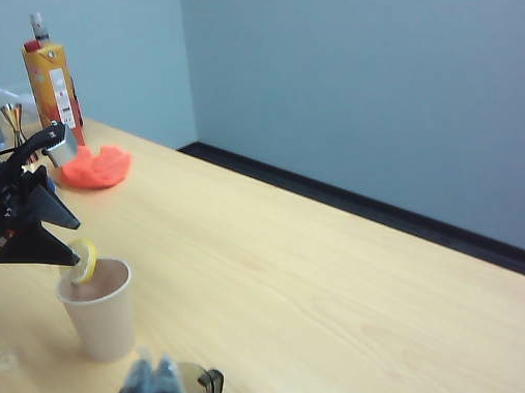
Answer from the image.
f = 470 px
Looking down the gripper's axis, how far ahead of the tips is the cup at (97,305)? 26.5 centimeters
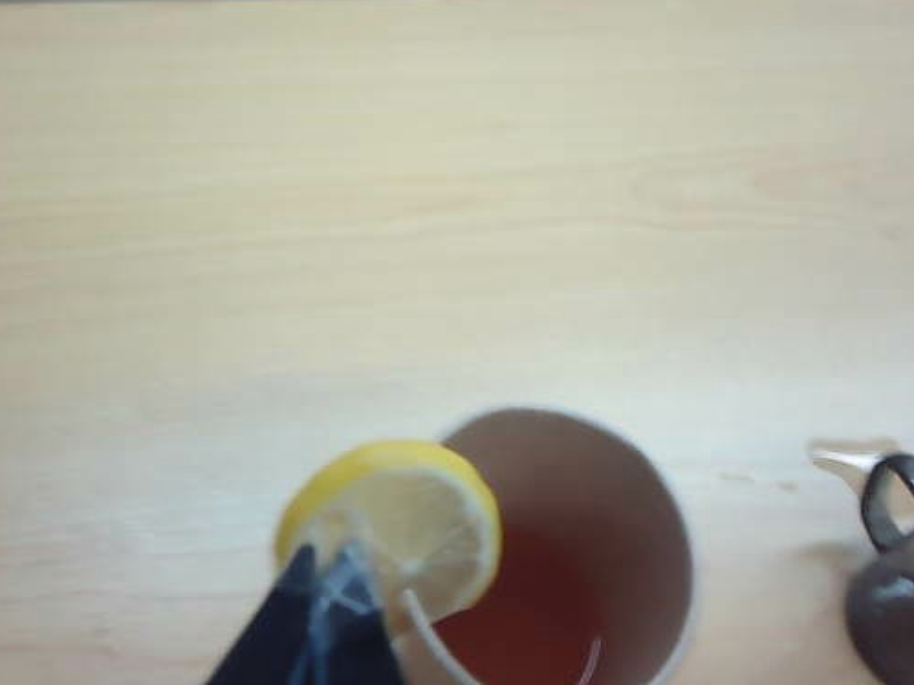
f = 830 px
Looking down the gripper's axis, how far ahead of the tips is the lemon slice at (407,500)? 7.1 centimeters
